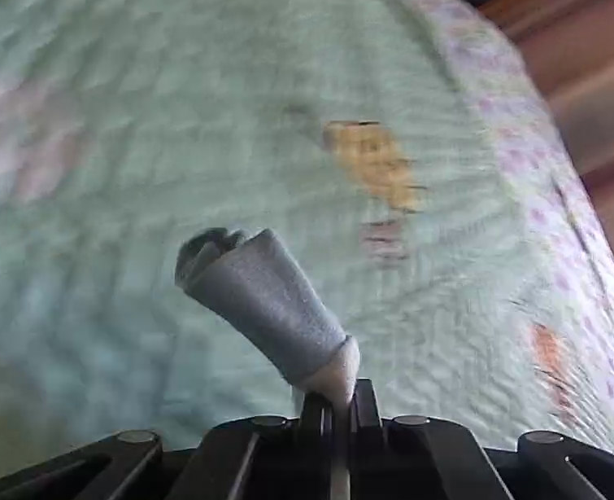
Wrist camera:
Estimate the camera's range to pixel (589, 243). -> Looking through the camera, pixel (589, 243) is about 1.129 m away.
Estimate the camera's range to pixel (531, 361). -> Looking through the camera, pixel (531, 361) is about 0.540 m away.
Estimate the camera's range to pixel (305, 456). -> Looking through the camera, pixel (305, 456) is about 0.098 m away.
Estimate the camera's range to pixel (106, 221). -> Looking through the camera, pixel (106, 221) is about 0.222 m away.
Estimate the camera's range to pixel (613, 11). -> Looking through the camera, pixel (613, 11) is about 1.811 m away.
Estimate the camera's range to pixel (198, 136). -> Looking through the camera, pixel (198, 136) is about 0.286 m away.
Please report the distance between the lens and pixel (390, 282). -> Pixel (390, 282) has a depth from the camera of 0.379 m.
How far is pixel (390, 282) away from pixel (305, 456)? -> The estimated distance from pixel (305, 456) to pixel (390, 282) is 0.286 m.
